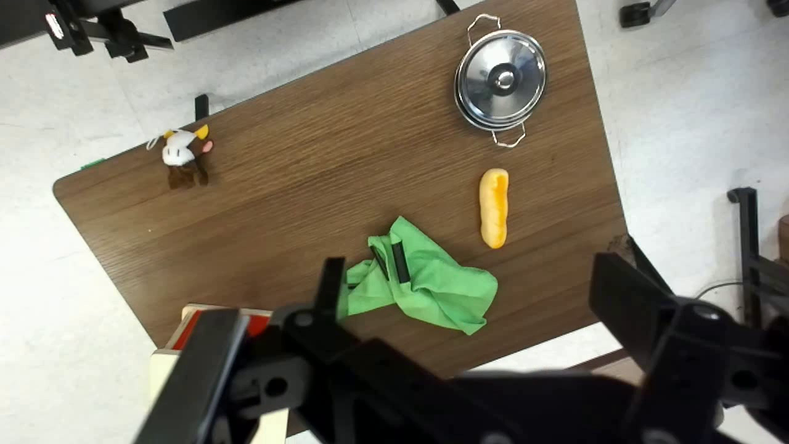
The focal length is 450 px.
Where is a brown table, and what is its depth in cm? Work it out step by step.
Location: (264, 209)
Edges: (142, 326), (605, 135)
Span in the image = √((605 - 142)² + (326 - 135)²) = 501 px
Actual span ≈ 61.8 cm
Distance from the camera = focal length · actual span / span in the image = 450 · 61.8 / 501 = 55.5 cm
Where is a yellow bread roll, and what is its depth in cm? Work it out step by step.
Location: (494, 209)
Edges: (494, 168), (494, 248)
Span in the image = 248 - 168 = 80 px
Actual span ≈ 9.8 cm
Distance from the camera = focal length · actual span / span in the image = 450 · 9.8 / 80 = 55.1 cm
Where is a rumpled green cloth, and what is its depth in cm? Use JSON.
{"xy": [443, 296], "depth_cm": 54.9}
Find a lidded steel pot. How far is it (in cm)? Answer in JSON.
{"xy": [502, 78], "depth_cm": 46.5}
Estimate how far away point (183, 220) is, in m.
0.54
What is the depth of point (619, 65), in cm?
115.2
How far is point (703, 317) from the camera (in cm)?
11.5
